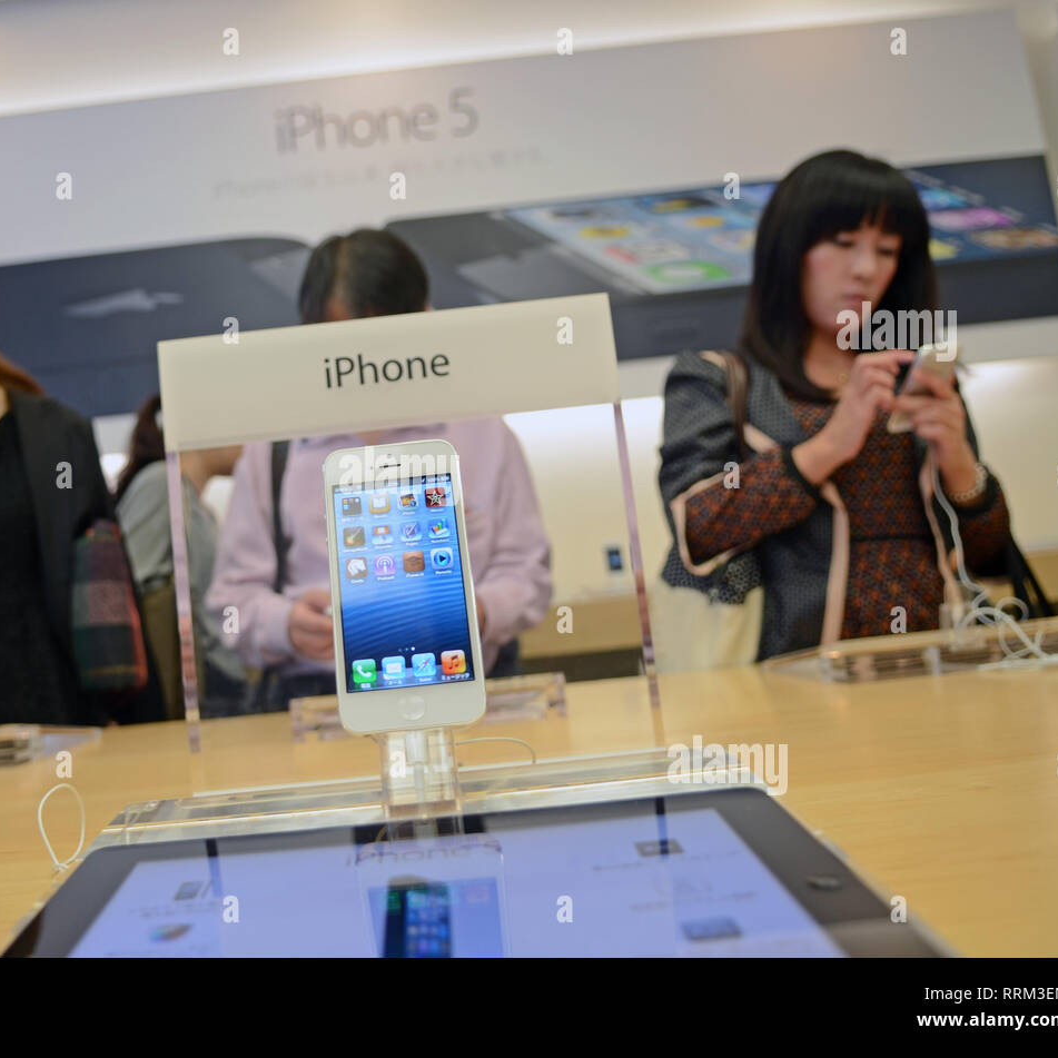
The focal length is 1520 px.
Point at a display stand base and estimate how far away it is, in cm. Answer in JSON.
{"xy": [378, 811], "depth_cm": 60.2}
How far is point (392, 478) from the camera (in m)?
0.687
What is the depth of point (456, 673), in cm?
64.8
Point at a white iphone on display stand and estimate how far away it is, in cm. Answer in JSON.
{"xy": [403, 589], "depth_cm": 66.5}
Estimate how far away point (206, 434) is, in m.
0.853
